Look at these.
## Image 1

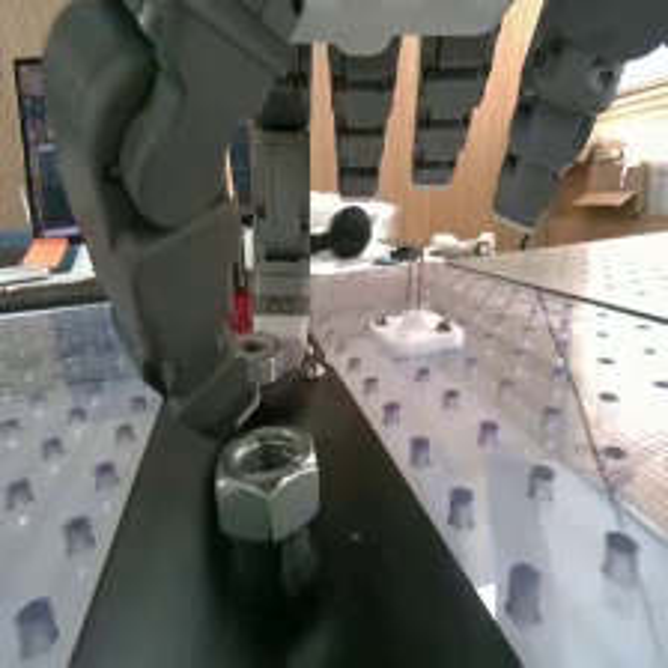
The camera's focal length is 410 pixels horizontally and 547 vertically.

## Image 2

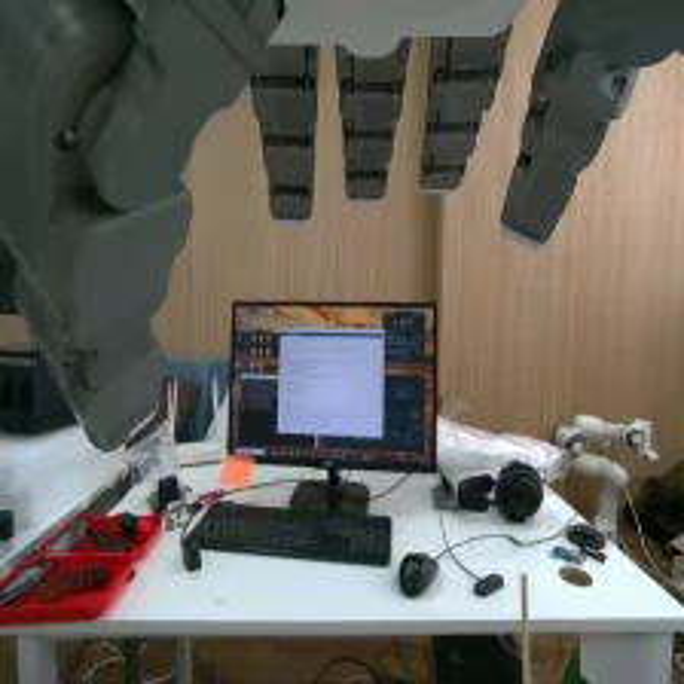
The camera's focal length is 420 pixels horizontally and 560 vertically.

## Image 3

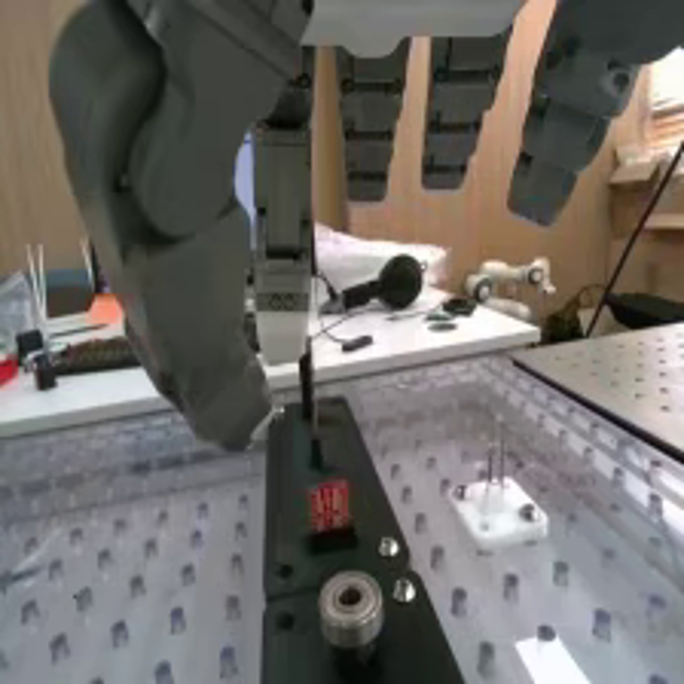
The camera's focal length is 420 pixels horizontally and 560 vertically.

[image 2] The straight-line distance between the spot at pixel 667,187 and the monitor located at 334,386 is 2785 mm.
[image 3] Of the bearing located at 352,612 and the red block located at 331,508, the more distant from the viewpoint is the red block.
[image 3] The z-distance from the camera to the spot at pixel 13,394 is 743 mm.
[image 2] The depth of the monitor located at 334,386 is 1073 mm.
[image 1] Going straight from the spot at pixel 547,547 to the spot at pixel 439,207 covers 2928 mm.
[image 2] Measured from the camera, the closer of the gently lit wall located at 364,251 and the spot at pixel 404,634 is the spot at pixel 404,634.
